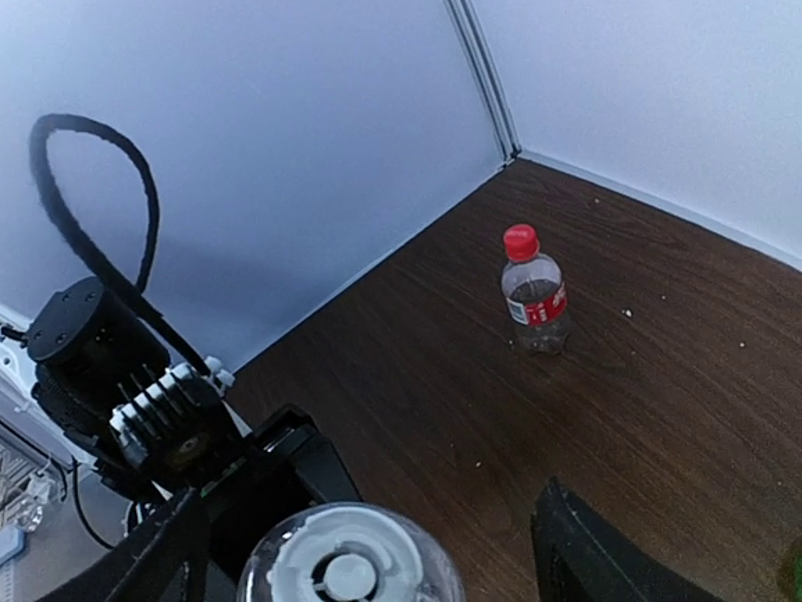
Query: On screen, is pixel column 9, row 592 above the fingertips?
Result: no
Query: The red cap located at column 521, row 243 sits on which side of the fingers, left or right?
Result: right
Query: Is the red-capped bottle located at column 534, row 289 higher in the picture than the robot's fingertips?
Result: yes
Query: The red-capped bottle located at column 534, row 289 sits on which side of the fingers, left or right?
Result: right
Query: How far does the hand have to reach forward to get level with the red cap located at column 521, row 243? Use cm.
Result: about 31.6 centimetres
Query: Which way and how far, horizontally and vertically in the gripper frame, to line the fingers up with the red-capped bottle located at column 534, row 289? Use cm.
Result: 15.7 centimetres to the right / 10.3 centimetres down
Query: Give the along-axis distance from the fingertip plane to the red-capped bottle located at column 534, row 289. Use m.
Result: about 0.316 metres
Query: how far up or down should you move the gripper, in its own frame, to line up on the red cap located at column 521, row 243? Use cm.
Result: 5.8 centimetres down
